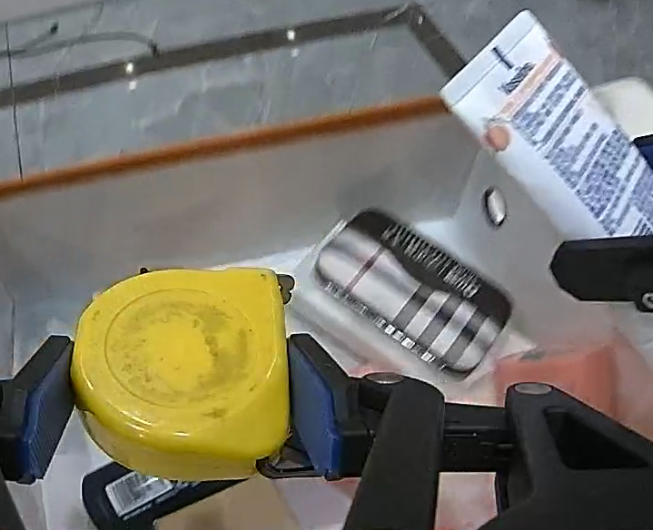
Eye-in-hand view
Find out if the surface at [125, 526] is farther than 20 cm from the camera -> Yes.
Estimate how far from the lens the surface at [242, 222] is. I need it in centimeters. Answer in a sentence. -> From the viewpoint of this photo, the surface at [242, 222] is 36.4 cm away.
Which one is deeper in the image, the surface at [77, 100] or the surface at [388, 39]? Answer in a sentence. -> Of the surface at [388, 39] and the surface at [77, 100], the one sitting further away is the surface at [388, 39].
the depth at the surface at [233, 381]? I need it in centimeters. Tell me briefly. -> The surface at [233, 381] sits 12.8 cm from the camera.
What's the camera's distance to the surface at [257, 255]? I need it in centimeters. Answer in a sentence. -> The distance between the lens and the surface at [257, 255] is 39.1 cm.
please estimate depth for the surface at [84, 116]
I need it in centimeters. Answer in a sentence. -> The z-distance from the camera to the surface at [84, 116] is 100.0 cm.
